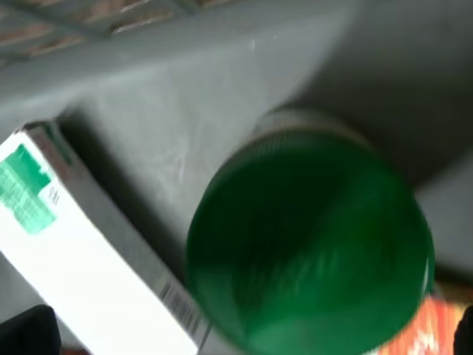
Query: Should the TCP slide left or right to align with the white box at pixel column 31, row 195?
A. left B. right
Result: A
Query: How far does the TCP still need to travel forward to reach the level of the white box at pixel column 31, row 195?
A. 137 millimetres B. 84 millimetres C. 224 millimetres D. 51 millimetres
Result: B
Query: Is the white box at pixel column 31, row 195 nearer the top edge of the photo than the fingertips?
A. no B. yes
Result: B
